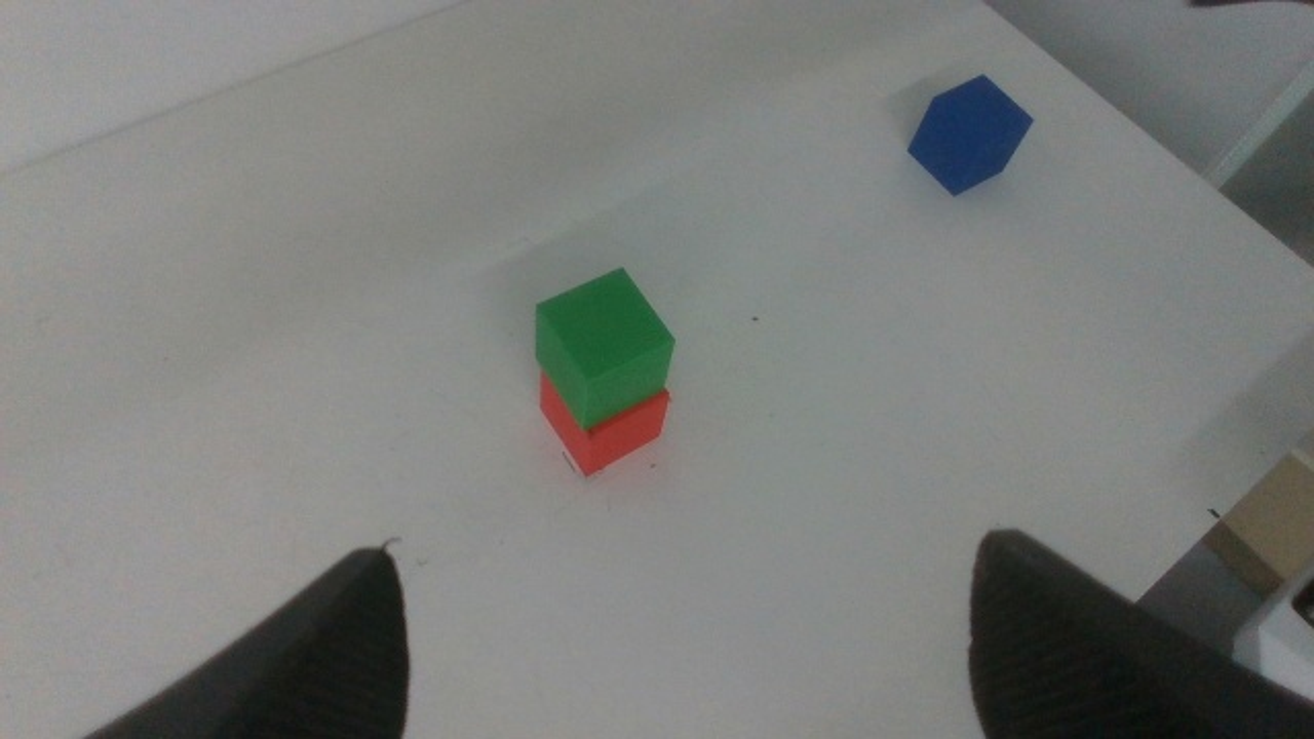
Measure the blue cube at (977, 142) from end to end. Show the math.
Actual span: about 6.9 cm
Edges: (934, 98), (1003, 168)
Span in pixels = sqrt((1003 - 934)^2 + (168 - 98)^2) = 98 px
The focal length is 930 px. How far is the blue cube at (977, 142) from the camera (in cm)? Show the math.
Depth = focal length * actual span / span in pixels = 930 * 6.9 / 98 = 65.5 cm
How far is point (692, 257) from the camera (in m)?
0.594
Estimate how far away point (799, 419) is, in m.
0.540
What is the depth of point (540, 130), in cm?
64.1
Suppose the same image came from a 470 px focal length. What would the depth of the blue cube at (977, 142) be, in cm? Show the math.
Depth = focal length * actual span / span in pixels = 470 * 6.9 / 98 = 33.1 cm
